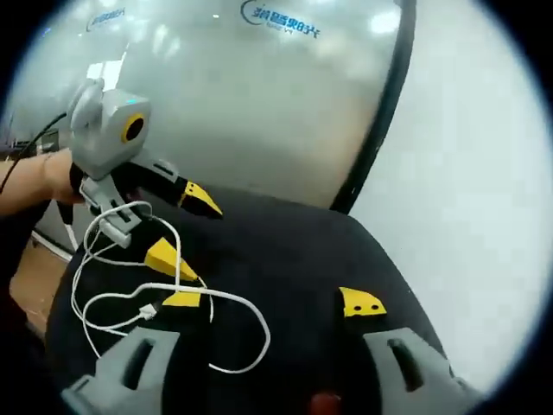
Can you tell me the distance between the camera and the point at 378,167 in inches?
21.71

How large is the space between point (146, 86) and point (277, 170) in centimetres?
53.0

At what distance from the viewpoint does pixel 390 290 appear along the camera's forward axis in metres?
0.333

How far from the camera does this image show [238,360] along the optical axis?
14.6cm

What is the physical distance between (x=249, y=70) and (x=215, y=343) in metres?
0.595

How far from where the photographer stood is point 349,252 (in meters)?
0.419

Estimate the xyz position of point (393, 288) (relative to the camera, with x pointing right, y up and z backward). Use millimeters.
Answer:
(285, -197, -341)

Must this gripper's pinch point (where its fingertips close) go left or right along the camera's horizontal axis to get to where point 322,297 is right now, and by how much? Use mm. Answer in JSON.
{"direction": "right", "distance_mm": 67}

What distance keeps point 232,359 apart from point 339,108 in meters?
0.661

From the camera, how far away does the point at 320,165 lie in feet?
2.030

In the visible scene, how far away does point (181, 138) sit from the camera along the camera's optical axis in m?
0.486

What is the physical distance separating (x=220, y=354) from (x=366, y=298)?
0.168 metres

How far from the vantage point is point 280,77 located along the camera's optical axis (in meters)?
0.435

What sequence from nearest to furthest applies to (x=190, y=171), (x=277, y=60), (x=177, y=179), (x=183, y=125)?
(x=177, y=179) → (x=277, y=60) → (x=183, y=125) → (x=190, y=171)

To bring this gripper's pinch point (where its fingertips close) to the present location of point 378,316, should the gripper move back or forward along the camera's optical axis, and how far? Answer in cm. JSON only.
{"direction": "back", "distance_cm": 5.8}

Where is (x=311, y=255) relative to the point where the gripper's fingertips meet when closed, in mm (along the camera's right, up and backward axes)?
(63, -45, -233)

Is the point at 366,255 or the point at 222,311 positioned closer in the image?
the point at 222,311

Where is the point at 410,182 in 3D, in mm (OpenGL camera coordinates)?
(393, 68, -421)

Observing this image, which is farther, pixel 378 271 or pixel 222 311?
pixel 378 271

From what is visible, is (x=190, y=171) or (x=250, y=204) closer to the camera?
(x=250, y=204)

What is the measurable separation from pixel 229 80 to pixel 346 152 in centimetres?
45.9

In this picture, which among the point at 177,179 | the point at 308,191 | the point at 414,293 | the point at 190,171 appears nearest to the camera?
the point at 177,179

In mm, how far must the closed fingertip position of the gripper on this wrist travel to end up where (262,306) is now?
130

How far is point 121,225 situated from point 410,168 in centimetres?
62.6

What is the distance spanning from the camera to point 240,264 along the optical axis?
0.911 feet

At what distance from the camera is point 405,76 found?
0.405 m

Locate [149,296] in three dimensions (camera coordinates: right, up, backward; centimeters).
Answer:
(-15.7, -11.1, -16.7)
